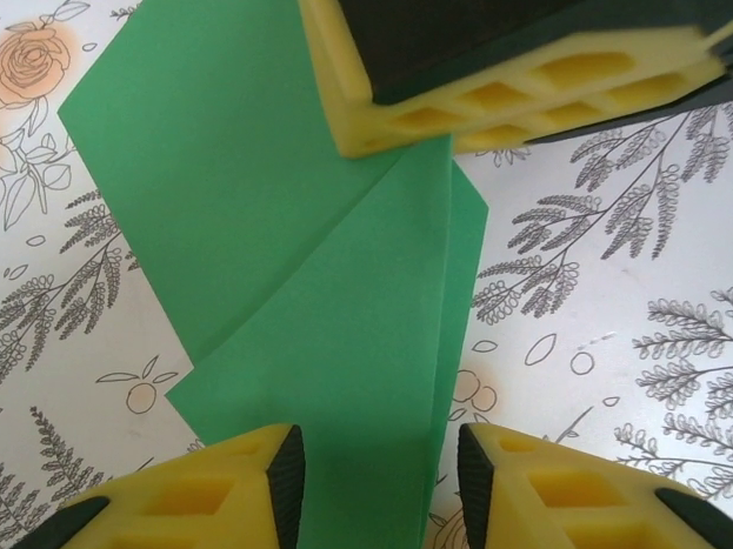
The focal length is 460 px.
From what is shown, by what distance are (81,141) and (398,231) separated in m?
0.104

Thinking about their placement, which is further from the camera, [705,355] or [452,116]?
[705,355]

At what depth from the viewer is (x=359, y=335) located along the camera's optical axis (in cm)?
11.3

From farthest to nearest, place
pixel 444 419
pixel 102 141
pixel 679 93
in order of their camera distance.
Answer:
pixel 102 141
pixel 444 419
pixel 679 93

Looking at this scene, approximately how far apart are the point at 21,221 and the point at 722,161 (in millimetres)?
208

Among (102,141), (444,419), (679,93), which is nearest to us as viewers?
(679,93)

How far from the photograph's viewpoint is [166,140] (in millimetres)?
137

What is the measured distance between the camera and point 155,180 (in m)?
0.135

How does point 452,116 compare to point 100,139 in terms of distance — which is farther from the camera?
point 100,139

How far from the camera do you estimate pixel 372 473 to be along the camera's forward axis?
0.113 meters

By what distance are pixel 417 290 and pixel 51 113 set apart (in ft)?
0.424

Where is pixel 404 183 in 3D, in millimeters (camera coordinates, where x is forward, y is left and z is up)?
(114, -9, 23)

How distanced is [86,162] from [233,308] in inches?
2.63

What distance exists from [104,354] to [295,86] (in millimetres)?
95

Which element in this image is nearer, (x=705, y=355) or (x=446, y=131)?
(x=446, y=131)

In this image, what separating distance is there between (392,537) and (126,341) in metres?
0.089

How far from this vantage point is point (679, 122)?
0.133 metres

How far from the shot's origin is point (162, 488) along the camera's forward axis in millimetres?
68

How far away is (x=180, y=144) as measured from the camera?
136 mm

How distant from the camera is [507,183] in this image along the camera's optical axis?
0.132 meters

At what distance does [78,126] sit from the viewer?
142mm

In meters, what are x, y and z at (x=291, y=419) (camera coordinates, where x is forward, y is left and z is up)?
(0.116, 0.019, -0.037)

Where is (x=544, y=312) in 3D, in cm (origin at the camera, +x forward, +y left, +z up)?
(12.4, -4.8, -1.0)
